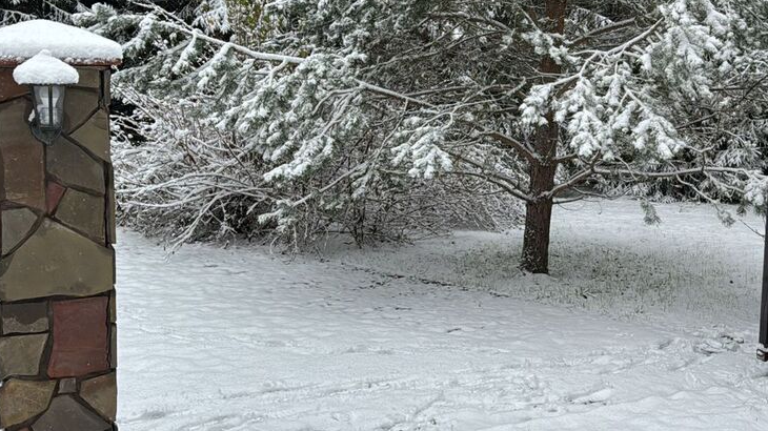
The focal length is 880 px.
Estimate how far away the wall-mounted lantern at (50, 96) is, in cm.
290.0
